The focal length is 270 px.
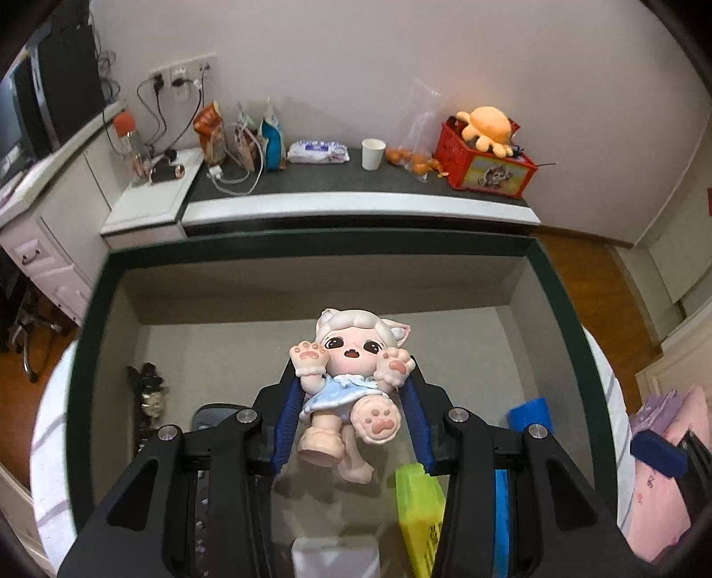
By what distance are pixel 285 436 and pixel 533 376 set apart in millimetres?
165

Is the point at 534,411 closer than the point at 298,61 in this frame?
Yes

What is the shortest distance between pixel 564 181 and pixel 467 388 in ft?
5.018

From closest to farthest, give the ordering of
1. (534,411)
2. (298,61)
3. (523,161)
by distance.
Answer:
(534,411), (298,61), (523,161)

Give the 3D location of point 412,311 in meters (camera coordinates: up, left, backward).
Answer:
(-0.013, -0.041, -0.175)

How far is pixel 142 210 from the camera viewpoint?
593mm

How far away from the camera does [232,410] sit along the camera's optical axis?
0.395 ft

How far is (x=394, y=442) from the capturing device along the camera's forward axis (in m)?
0.131

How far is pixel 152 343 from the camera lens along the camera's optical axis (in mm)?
142

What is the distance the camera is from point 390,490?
0.378 ft

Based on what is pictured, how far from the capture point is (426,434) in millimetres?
70

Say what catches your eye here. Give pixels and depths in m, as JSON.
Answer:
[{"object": "blue dress", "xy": [352, 383], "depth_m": 0.093}]

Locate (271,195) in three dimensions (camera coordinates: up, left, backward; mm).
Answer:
(265, 214, -696)

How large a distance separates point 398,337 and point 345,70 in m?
0.865

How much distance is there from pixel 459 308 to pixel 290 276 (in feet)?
0.377

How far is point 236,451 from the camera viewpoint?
0.060m

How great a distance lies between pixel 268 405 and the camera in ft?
0.270

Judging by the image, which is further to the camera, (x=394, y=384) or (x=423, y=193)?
(x=423, y=193)
